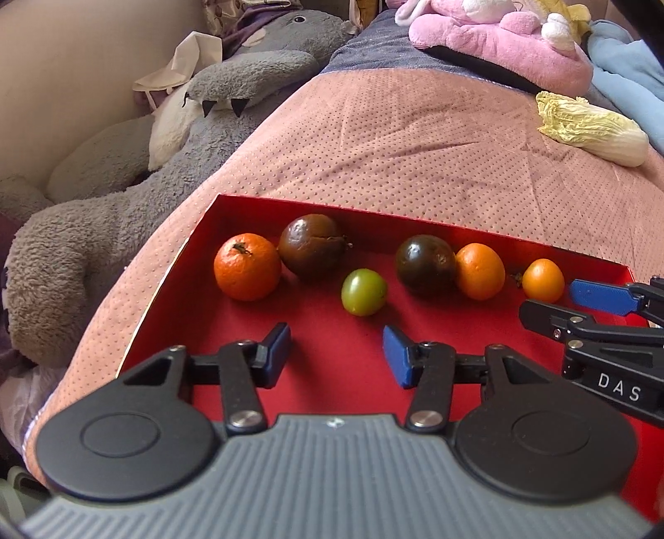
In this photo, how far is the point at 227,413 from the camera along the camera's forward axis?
0.202 ft

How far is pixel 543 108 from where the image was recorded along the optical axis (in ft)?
1.071

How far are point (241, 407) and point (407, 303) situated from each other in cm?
13.8

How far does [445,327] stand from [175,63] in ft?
3.275

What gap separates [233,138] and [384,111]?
422 mm

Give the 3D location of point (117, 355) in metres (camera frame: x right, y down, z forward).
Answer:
(-0.148, 0.068, 0.162)

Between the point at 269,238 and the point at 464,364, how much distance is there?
15.7cm

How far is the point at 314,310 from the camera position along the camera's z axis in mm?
181

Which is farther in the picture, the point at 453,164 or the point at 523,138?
the point at 523,138

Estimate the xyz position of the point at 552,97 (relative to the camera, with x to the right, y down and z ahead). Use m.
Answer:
(0.313, -0.229, 0.321)

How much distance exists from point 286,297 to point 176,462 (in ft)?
0.470

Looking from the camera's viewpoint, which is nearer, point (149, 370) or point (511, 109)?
point (149, 370)

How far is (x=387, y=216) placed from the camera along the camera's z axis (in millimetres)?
187

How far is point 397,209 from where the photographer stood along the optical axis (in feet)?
0.760

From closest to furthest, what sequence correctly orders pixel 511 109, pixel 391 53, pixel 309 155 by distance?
pixel 309 155, pixel 511 109, pixel 391 53

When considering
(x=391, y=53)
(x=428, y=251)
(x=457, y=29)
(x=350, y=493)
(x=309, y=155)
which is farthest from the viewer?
(x=391, y=53)

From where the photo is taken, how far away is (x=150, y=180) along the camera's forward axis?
58.7 centimetres

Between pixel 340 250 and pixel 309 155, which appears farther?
pixel 309 155

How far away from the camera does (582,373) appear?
0.288 ft

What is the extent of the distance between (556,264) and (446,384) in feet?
0.576

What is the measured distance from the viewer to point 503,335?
0.563 ft

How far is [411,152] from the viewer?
27.1 centimetres

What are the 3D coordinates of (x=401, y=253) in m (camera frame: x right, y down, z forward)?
(0.037, -0.001, 0.173)
